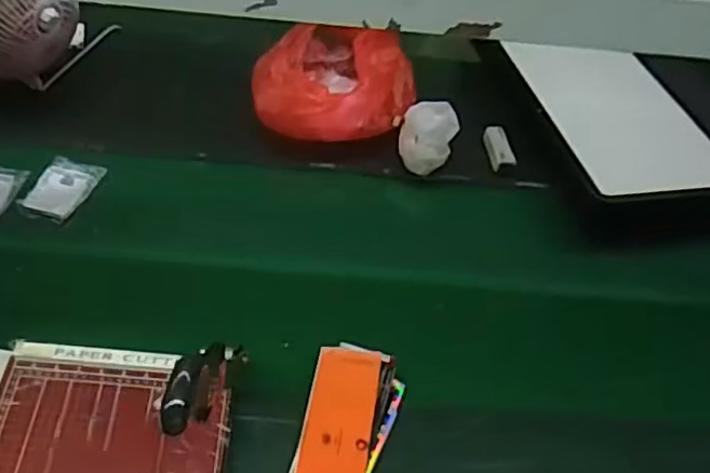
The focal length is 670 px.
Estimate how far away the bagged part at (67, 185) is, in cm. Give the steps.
Edges: (18, 203), (106, 168)
True span ≈ 14.2 cm
Apparent span = √((106 - 18)² + (203 - 168)²) = 95 px
Distance = focal length × true span / apparent span = 670 × 14.2 / 95 = 100.1 cm
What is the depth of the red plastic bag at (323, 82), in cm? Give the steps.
Edges: (250, 82), (415, 83)
True span ≈ 27.5 cm
Apparent span = √((415 - 250)² + (83 - 82)²) = 165 px
Distance = focal length × true span / apparent span = 670 × 27.5 / 165 = 111.7 cm
